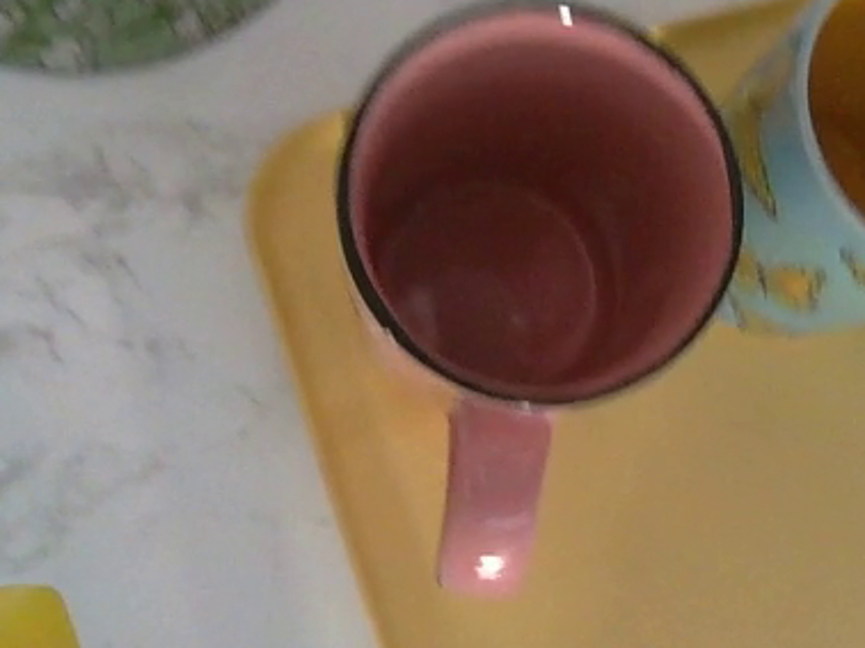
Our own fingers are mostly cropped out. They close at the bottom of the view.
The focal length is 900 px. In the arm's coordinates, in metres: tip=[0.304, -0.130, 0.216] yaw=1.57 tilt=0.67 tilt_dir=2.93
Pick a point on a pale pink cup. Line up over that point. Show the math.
Pale pink cup: pixel (543, 198)
Going straight down, the gripper lands at: (451, 559)
Offset right in the image ≈ 0.036 m
Offset up in the image ≈ 0.109 m
Image right, in the arm's axes = (cos(yaw), sin(yaw)) = (cos(1.57), sin(1.57)) = (0.001, 1.000)
Image up, in the arm's axes = (-sin(yaw), cos(yaw)) = (-1.000, 0.001)
Move = offset right × image right + offset up × image up = 0.036 × (0.001, 1.000) + 0.109 × (-1.000, 0.001) = (-0.109, 0.036) m
New position = tip + move = (0.304, -0.130) + (-0.109, 0.036) = (0.195, -0.094) m
Distance to move = √((-0.109)² + 0.036²) = 0.115 m
Lined up to begin with (within 0.02 m)? 0.115 ≥ 0.02, so no
